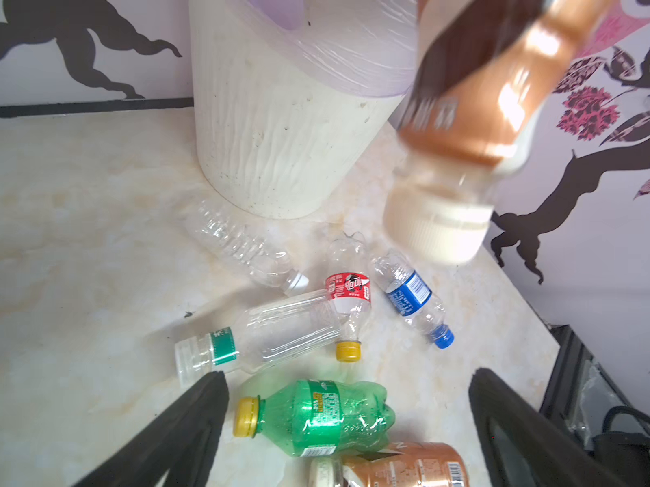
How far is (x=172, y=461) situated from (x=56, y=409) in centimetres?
26.6

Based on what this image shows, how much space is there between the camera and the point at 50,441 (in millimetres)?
242

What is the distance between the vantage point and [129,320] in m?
0.30

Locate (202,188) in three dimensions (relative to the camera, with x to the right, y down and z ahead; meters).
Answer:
(-0.170, -0.074, 0.393)

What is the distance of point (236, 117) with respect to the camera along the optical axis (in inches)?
10.96

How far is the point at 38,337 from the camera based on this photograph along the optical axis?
0.27 metres

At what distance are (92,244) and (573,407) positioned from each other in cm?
77.0

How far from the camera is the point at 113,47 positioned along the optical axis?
0.38 meters

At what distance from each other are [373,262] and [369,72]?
287 mm

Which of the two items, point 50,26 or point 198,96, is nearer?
point 198,96

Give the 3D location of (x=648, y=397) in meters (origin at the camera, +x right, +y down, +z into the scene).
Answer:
(0.665, 0.297, 0.519)

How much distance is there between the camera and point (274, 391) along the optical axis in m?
0.32

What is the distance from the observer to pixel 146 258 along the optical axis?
1.073ft

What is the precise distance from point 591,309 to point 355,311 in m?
0.57

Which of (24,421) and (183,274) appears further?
(183,274)

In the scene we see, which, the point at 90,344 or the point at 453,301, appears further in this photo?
the point at 453,301

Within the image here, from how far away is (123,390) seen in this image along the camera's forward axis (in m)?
0.27

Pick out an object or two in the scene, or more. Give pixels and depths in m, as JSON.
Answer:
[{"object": "green bottle", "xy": [323, 418], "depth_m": 0.265}, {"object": "bin", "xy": [273, 138], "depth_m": 0.281}]
